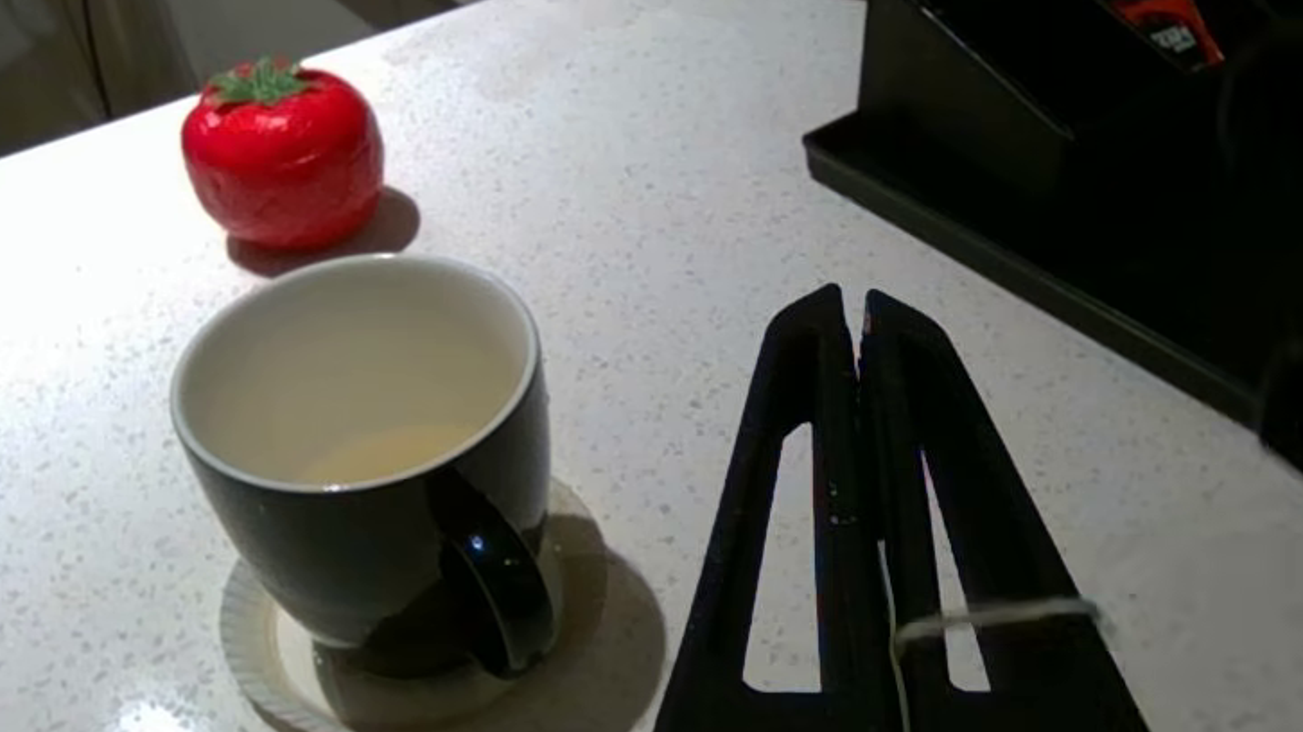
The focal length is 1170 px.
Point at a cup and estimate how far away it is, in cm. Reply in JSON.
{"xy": [358, 390], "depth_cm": 32.3}
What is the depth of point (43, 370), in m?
0.44
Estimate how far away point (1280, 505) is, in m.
0.39
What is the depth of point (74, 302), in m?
0.47
